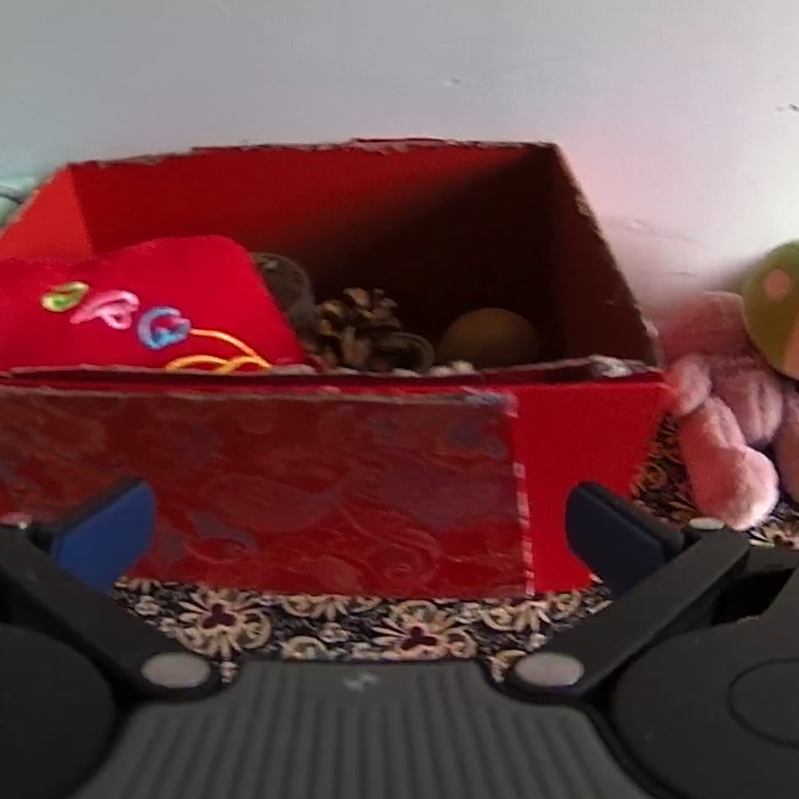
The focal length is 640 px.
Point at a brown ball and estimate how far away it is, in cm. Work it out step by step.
Pixel: (488, 337)
Edge pixels: (440, 338), (539, 338)
Apparent size = 539 - 440 = 99 px
Real size ≈ 5.2 cm
Distance from the camera = focal length · real size / apparent size = 640 · 5.2 / 99 = 33.6 cm
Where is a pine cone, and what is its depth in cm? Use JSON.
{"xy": [356, 323], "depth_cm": 30.6}
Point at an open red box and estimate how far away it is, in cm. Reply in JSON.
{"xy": [591, 438], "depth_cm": 20.0}
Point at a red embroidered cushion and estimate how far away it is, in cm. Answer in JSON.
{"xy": [108, 310], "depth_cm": 24.5}
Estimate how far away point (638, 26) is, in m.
0.289
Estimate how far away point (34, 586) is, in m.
0.073
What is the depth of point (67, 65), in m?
0.321
